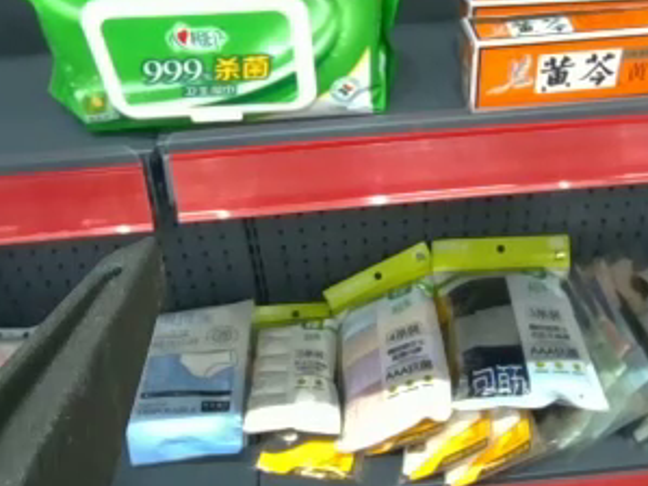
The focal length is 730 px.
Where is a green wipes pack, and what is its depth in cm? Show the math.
Pixel: (204, 14)
Opposite edges: (41, 26), (396, 5)
Apparent span = √((396 − 41)² + (26 − 5)²) = 356 px
True span ≈ 18.4 cm
Depth = focal length × true span ÷ apparent span = 730 × 18.4 ÷ 356 = 37.7 cm
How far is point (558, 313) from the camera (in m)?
0.753
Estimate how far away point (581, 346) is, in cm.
72.8
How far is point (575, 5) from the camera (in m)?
0.426
